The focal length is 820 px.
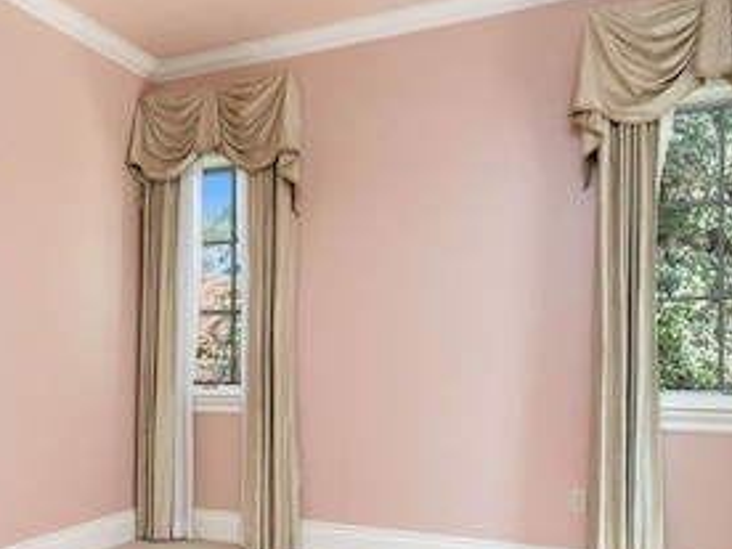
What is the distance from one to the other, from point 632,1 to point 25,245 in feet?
10.1

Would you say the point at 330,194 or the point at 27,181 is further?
the point at 330,194

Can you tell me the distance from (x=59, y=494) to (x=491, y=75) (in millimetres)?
3062

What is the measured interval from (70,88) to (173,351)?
5.12 ft

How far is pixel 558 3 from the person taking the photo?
4.32 meters

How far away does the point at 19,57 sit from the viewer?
380cm

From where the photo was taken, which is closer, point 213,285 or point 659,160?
point 659,160

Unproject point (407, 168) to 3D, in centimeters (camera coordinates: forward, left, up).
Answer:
(449, -18, 55)

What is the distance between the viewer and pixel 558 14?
4.32 metres

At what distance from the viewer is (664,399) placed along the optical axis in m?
4.10

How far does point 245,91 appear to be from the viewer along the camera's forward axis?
457 cm

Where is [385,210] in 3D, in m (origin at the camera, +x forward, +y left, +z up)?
(4.51, -0.07, 0.33)

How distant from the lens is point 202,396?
4.71 m

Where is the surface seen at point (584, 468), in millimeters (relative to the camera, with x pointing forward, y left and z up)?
(4096, -984, -921)

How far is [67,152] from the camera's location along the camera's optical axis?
4.16m

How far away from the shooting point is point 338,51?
4646mm

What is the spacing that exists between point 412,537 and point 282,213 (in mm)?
1847

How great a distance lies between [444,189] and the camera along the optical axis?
14.5 feet

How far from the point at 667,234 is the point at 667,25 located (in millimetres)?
932

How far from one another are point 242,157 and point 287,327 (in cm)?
97
